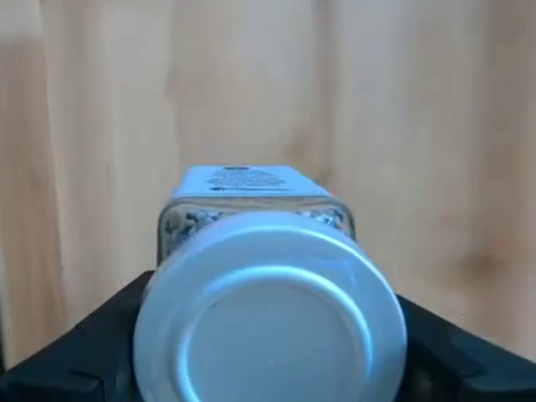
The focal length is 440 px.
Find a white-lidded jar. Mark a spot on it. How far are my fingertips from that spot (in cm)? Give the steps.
Where the fingertips would meet: pixel (253, 288), depth ~ 10.9 cm
White-lidded jar: pixel (270, 339), depth ~ 7.2 cm
Forward = object depth - fingertip depth = 7.2 - 10.9 = -3.7 cm
Right of the fingertips ~ -0.1 cm
Down from the fingertips ~ 0.2 cm
Straight-line distance = sqrt(forward**2 + right**2 + down**2) = sqrt((-3.7)**2 + (-0.1)**2 + 0.2**2) = 3.7 cm
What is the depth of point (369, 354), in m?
0.071
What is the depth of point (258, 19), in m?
0.261
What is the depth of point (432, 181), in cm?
26.0
